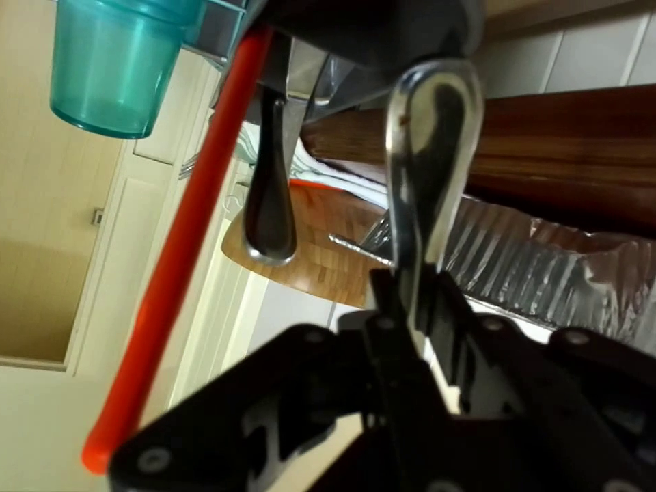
The camera is separated from the dark grey cutlery holder at pixel (x=367, y=34) by six inches.
The dark grey cutlery holder at pixel (x=367, y=34) and point (x=354, y=119) are eleven inches apart.
Point (x=216, y=345) sits forty-four inches from the camera.
Seen from the camera, point (x=636, y=273) lies at a depth of ten inches.
Measured in 3D, the distance from point (x=150, y=234) to point (x=305, y=254) is sixty-five inches.
Comparing how far point (x=354, y=119) and point (x=51, y=152) are from the camera, the farther is point (x=51, y=152).
